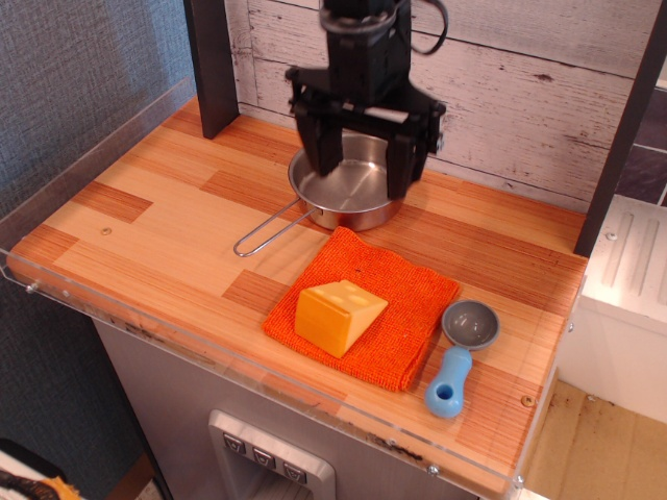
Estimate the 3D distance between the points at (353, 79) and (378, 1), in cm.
4.4
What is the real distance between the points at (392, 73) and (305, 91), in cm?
5.7
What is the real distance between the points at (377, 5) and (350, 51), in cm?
2.8
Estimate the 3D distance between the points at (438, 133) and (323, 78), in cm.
7.5
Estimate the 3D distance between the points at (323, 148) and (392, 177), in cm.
5.4
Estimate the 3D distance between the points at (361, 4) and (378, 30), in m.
0.015
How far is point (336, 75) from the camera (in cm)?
34.9
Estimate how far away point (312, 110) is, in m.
0.380
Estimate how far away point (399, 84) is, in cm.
36.0
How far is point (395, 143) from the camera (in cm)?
35.2
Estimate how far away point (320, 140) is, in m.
0.393
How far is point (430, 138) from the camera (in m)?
0.352
